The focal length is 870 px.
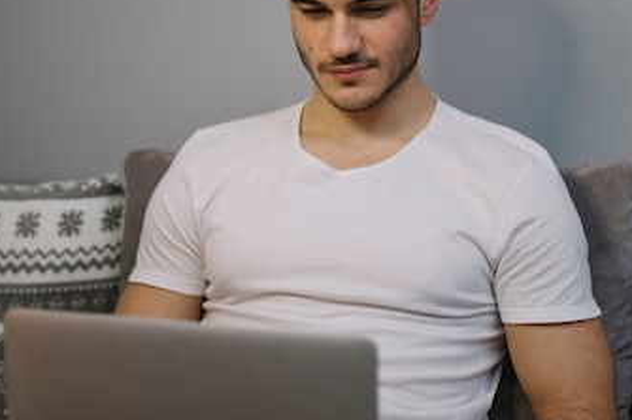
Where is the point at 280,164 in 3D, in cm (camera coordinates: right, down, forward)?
(-5, -7, 132)

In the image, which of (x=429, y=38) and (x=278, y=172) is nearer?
(x=278, y=172)

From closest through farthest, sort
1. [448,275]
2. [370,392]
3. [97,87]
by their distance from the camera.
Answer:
[370,392], [448,275], [97,87]

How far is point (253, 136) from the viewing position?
4.55 ft

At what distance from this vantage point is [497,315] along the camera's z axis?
1.25 metres

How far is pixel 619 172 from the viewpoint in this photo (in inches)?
54.2

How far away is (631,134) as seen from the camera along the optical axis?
5.28 feet

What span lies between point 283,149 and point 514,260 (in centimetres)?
38

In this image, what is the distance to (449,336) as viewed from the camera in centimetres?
121

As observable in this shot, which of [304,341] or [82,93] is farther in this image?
[82,93]

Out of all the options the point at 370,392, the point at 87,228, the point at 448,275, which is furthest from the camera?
the point at 87,228

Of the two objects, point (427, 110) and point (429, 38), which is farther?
point (429, 38)

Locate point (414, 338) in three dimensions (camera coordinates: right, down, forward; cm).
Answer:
(13, 17, 120)

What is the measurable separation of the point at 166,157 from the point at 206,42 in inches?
15.0

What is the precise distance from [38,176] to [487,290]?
124 centimetres

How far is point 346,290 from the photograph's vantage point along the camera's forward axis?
121 centimetres

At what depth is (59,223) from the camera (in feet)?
5.39

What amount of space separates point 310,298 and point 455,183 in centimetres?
26

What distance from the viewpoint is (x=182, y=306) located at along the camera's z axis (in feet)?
4.55

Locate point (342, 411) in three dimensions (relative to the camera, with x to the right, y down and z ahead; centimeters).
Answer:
(2, 16, 72)

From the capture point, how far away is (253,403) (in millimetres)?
748

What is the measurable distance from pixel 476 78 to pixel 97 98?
85 cm

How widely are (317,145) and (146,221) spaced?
0.32m
